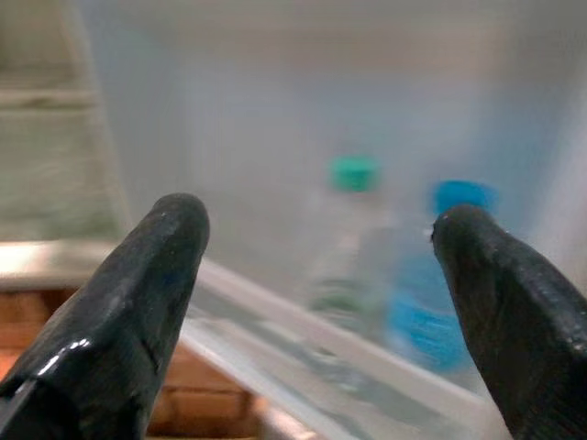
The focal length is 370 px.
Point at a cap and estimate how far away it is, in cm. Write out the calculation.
Pixel: (353, 173)
Opposite edges: (330, 173), (377, 173)
Size in pixels = 377 - 330 = 47 px
Actual size: about 3.2 cm
Depth = focal length * actual size / size in pixels = 370 * 3.2 / 47 = 25.2 cm
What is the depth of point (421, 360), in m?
0.23
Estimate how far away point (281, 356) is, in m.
0.32
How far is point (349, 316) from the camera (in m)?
0.28
